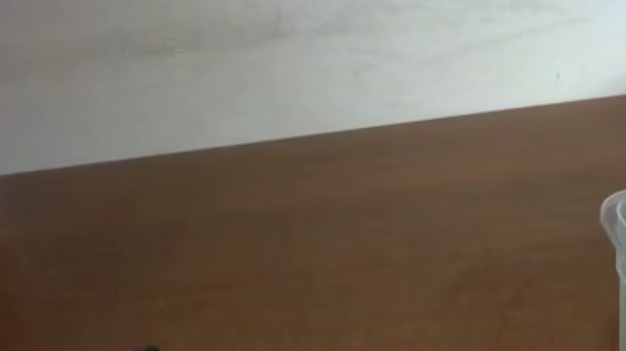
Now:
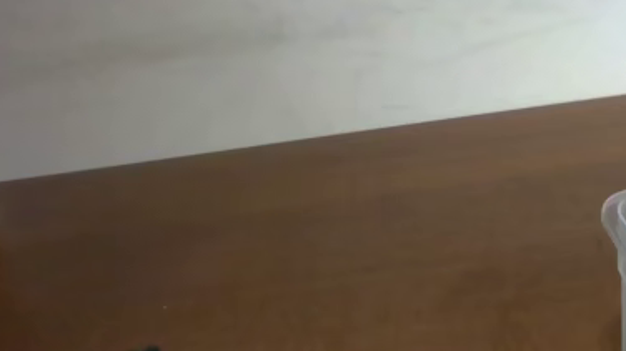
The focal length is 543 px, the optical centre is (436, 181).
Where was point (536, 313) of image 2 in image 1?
[534, 312]
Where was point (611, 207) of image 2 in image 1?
[610, 207]
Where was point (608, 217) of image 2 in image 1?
[607, 217]
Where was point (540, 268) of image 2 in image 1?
[538, 267]
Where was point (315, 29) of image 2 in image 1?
[314, 25]
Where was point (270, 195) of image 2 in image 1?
[268, 192]
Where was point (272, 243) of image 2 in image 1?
[269, 240]
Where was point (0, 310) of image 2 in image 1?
out of view
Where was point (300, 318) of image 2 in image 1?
[297, 316]
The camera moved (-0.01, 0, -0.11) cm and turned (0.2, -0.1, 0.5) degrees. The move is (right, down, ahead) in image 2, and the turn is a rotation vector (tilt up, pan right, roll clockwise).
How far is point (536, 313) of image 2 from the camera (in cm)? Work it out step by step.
Match in image 1: (534, 312)
Lens distortion: small
With the camera's turn undone = (534, 312) rotated by (-0.2, 0.1, -0.5) degrees = (536, 313)
Parallax in x = 536 - 536 = 0 px, too small to triangulate
Depth: about 34.5 cm
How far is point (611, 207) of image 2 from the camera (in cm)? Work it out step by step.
Match in image 1: (610, 207)
Lens distortion: small
With the camera's turn undone = (610, 207) rotated by (-0.2, 0.1, -0.5) degrees = (611, 207)
Parallax in x = 611 - 611 = 0 px, too small to triangulate
Depth: about 27.0 cm
